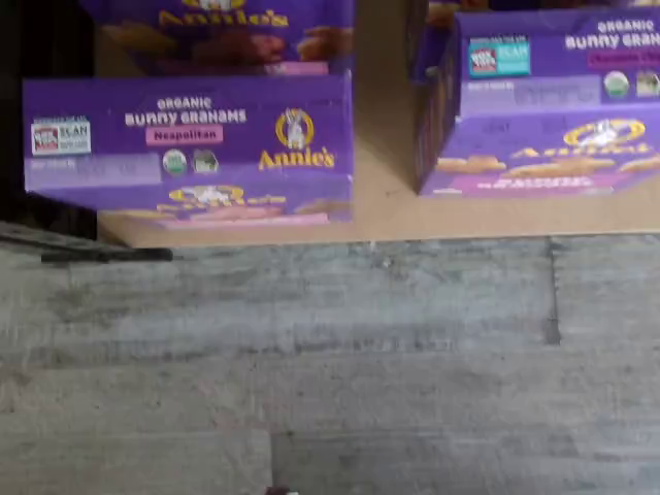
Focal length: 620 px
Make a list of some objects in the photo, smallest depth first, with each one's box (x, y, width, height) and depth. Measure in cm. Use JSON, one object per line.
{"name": "purple cracker box", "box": [418, 8, 242, 189], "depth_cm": 25.5}
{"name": "purple cracker box", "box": [24, 73, 330, 156], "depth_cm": 25.6}
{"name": "purple cracker box", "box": [79, 0, 276, 75], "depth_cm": 34.2}
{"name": "purple cracker box", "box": [406, 0, 250, 84], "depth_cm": 35.9}
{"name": "brown cardboard tray", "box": [97, 0, 563, 248], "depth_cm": 45.7}

